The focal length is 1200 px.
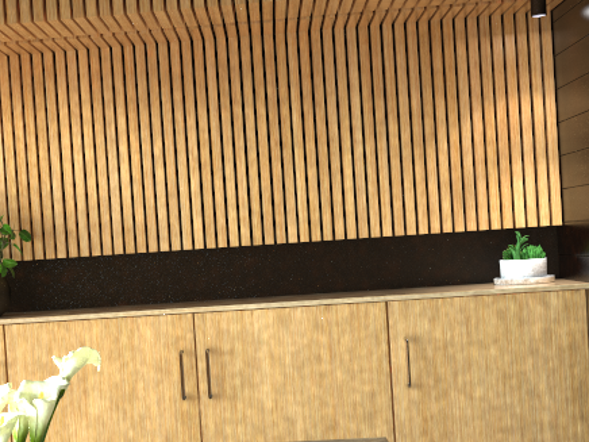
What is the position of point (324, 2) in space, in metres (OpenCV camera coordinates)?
(0.17, -1.30, 7.28)

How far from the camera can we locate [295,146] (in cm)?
824

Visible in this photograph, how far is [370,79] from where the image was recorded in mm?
8459

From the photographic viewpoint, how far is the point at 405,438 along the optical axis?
25.0ft

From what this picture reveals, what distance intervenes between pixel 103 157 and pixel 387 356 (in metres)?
2.37

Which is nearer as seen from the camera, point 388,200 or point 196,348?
point 196,348

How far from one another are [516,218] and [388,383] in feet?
4.94

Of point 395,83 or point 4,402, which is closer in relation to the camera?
point 4,402

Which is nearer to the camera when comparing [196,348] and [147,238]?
[196,348]

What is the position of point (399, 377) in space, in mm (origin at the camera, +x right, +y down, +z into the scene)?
(654, 989, 7631)

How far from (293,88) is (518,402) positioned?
8.33 feet

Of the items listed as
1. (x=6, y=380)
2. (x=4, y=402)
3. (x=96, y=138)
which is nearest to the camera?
(x=4, y=402)

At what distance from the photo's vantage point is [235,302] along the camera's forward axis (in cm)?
797

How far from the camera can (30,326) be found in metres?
7.59

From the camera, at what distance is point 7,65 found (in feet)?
27.0

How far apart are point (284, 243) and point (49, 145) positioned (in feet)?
5.93

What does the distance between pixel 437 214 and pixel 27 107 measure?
9.50ft

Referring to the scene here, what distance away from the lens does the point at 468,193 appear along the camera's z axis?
826 cm

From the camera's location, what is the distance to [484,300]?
301 inches

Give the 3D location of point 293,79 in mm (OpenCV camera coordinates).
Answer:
(-12, -960, 8249)

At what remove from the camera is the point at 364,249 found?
8445mm

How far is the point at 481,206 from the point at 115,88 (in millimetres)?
2609

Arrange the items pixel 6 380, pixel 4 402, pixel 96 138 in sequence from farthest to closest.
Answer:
1. pixel 96 138
2. pixel 6 380
3. pixel 4 402
